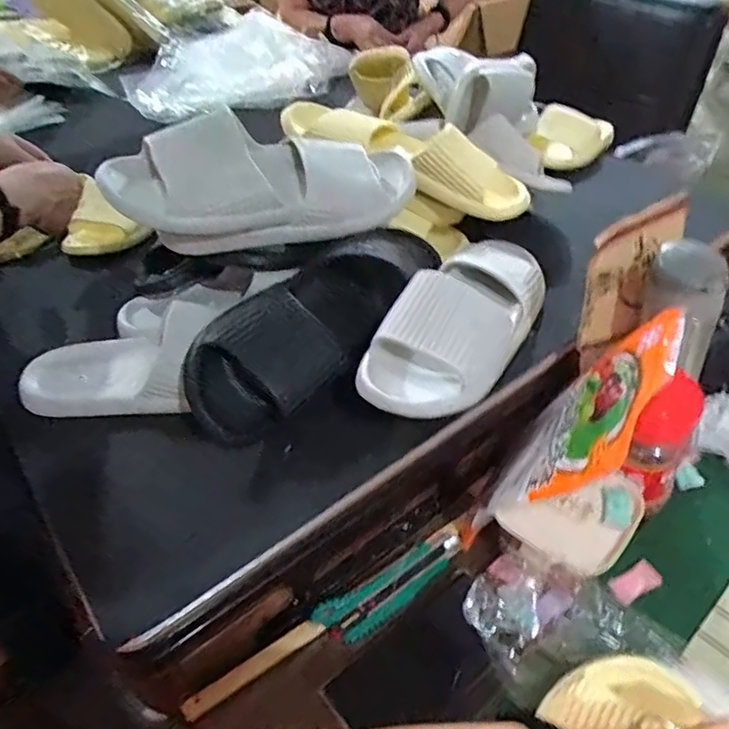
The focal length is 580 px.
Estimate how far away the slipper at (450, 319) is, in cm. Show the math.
Edge pixels: (510, 243), (398, 416)
Physical size across the view ~ 20.8 cm
Size in the image = sqrt((510 - 398)**2 + (416 - 243)**2) = 206 px
Distance from the camera = focal length * physical size / size in the image = 580 * 20.8 / 206 = 58.6 cm
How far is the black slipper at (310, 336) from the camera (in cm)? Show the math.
Edge pixels: (193, 418), (421, 239)
Physical size across the view ~ 29.7 cm
Size in the image = sqrt((421 - 193)**2 + (418 - 239)**2) = 290 px
Distance from the camera = focal length * physical size / size in the image = 580 * 29.7 / 290 = 59.4 cm
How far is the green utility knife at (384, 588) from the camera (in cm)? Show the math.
Edge pixels: (316, 624), (458, 538)
Physical size across the view ~ 15.3 cm
Size in the image = sqrt((458 - 316)**2 + (624 - 538)**2) = 166 px
Distance from the camera = focal length * physical size / size in the image = 580 * 15.3 / 166 = 53.5 cm
